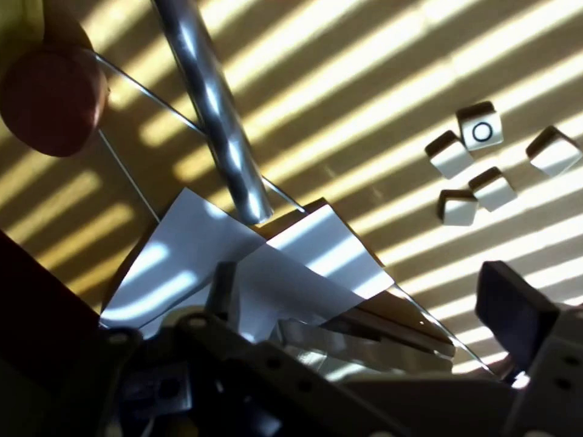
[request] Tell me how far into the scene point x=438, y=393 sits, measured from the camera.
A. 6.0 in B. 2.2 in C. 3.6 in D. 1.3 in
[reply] C
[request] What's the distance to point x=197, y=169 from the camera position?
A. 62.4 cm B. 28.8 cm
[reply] B
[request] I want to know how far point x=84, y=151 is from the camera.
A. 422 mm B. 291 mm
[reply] B
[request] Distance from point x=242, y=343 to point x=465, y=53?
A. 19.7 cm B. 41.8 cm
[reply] A
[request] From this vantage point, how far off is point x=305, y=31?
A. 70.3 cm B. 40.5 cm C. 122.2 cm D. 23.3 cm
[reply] D
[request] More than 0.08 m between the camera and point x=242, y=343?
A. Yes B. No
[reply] A
